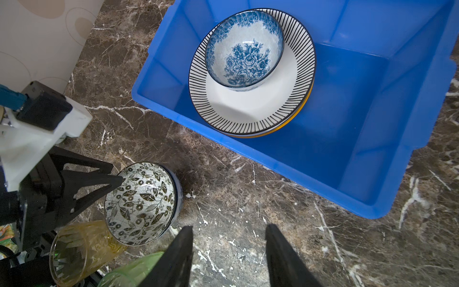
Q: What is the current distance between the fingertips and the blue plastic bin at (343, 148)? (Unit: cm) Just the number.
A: 23.7
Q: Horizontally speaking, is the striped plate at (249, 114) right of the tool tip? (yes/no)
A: yes
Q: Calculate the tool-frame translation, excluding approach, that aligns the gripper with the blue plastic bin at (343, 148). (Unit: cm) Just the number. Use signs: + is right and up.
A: [17.8, -3.3]
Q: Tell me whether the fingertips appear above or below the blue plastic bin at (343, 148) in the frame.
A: below
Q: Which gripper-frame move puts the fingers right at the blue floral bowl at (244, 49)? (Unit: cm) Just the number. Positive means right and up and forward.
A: [3.0, 9.6, 25.4]
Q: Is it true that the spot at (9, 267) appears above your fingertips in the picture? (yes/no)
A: no
